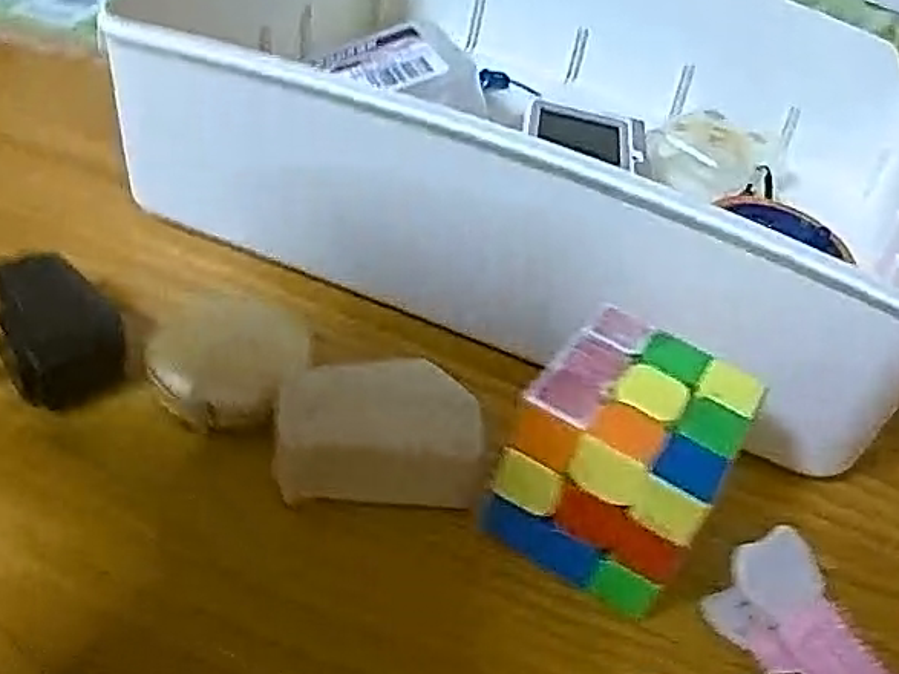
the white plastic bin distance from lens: 29.0 centimeters
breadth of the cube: 5.3 centimeters
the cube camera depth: 23.1 centimeters
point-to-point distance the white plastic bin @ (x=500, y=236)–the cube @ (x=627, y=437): 9.0 centimeters
